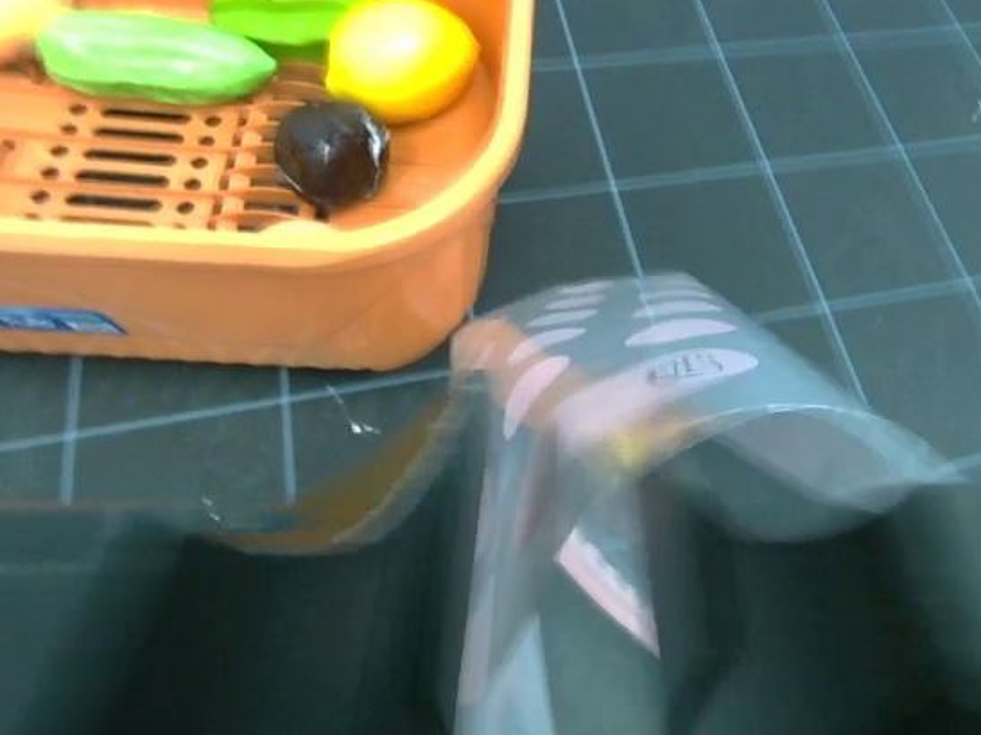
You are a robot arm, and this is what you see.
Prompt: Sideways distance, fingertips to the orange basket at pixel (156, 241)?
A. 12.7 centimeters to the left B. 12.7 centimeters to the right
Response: A

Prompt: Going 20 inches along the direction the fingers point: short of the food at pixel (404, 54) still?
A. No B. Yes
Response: A

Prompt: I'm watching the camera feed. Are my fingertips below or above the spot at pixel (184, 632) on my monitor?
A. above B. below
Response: A

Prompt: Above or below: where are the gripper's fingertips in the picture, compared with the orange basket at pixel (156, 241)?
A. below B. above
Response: A

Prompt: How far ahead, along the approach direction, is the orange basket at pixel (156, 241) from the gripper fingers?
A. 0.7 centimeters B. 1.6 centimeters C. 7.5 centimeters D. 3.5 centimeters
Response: C

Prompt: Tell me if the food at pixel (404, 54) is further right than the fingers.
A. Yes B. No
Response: B

